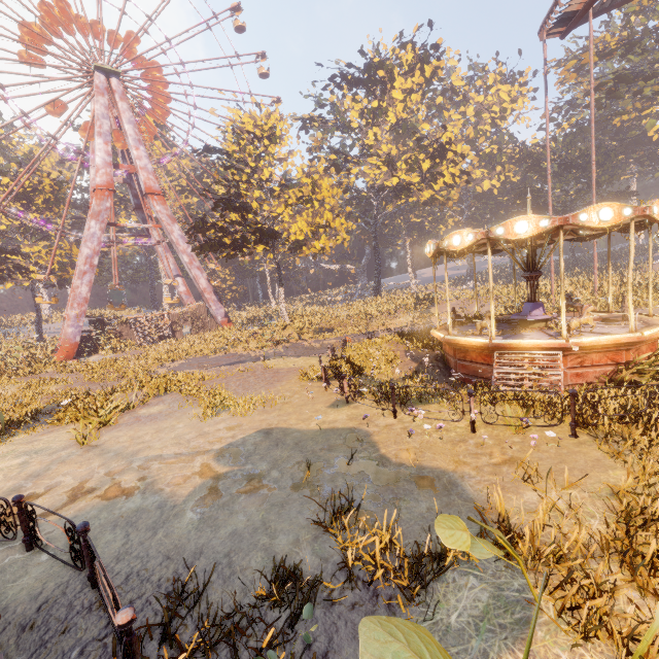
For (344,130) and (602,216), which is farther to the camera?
(344,130)

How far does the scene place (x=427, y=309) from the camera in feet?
106

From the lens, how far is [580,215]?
360 inches

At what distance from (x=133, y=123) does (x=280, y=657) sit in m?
42.7

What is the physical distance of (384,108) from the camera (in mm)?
37000

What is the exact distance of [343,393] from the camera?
10.7 m

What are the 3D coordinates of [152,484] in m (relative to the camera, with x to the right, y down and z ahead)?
(-3.78, 3.32, 7.06)

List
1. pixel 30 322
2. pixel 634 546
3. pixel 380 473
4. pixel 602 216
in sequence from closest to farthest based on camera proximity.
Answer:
pixel 634 546 → pixel 380 473 → pixel 602 216 → pixel 30 322

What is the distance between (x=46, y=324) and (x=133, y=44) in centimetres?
4597

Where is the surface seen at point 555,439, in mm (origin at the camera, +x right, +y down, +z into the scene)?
(4847, 2352, 7066)

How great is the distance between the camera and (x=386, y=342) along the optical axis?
17.0m

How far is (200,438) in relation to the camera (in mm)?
9156

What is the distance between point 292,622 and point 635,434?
693cm

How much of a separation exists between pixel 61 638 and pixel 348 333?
26103 mm

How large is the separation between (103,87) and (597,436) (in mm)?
44768

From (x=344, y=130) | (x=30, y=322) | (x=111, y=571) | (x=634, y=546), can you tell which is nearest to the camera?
(x=634, y=546)

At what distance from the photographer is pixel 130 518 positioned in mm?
6031

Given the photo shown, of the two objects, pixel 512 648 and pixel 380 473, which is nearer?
pixel 512 648

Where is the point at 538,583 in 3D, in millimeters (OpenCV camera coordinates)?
(2413, 2937, 3812)

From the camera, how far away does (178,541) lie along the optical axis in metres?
5.32

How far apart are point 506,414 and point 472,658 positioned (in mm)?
6289

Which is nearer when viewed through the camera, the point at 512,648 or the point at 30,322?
the point at 512,648

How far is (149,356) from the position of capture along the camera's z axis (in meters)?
28.3
